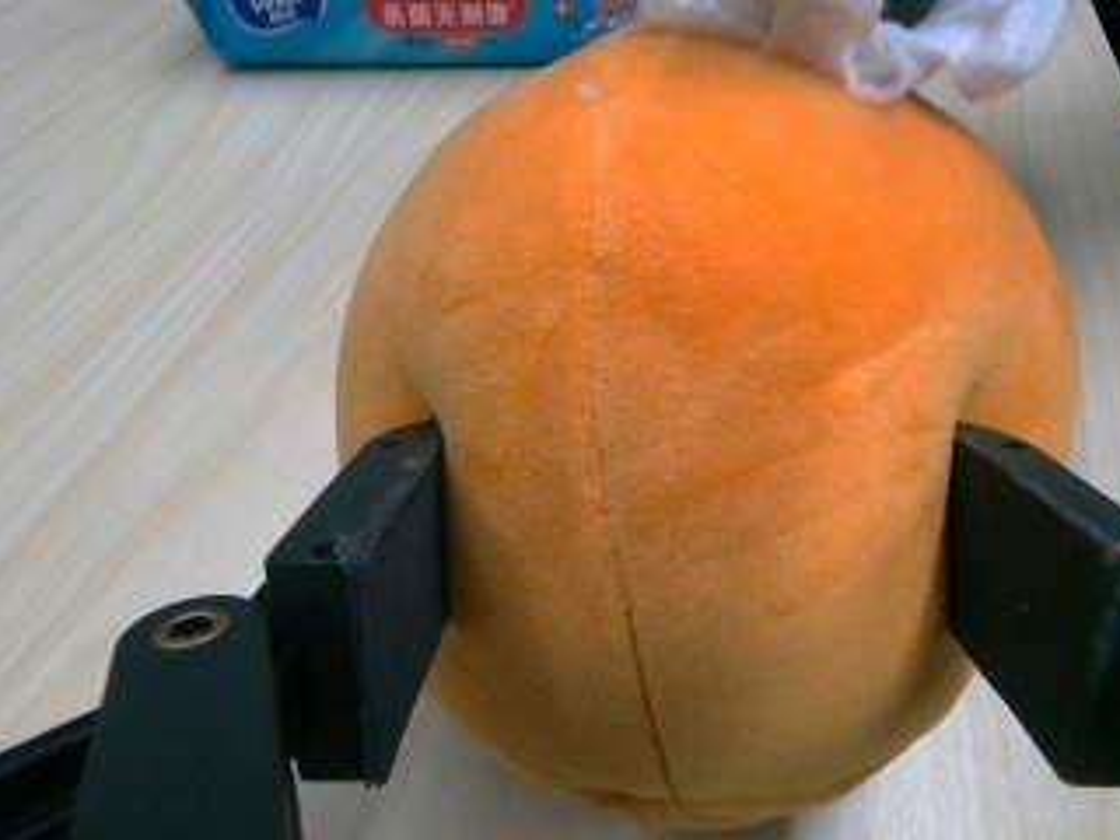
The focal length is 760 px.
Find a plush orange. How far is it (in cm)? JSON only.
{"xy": [705, 400], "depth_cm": 7.5}
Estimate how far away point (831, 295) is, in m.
0.08
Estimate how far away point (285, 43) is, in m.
0.29
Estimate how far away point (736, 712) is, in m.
0.08
